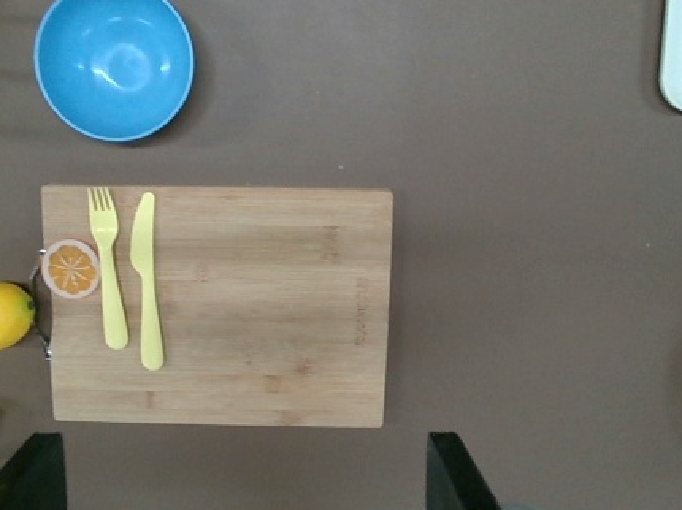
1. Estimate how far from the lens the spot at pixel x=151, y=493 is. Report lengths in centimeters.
63.9 cm
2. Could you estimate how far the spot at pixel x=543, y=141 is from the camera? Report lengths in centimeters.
59.0 cm
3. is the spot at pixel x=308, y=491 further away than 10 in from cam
yes
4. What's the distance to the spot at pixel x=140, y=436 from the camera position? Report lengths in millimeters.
624 mm
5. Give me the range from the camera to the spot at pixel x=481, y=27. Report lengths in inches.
22.1 in
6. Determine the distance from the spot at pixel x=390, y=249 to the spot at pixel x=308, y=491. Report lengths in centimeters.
27.1 cm
